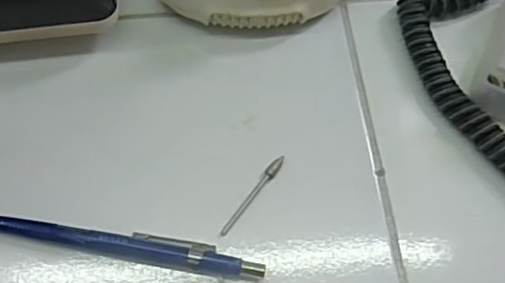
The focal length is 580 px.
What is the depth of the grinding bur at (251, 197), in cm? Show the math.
Edges: (284, 156), (219, 233)
Real size: about 4.6 cm
Apparent size = sqrt((284 - 219)^2 + (233 - 156)^2) = 101 px
Distance from the camera = focal length * real size / apparent size = 580 * 4.6 / 101 = 26.4 cm
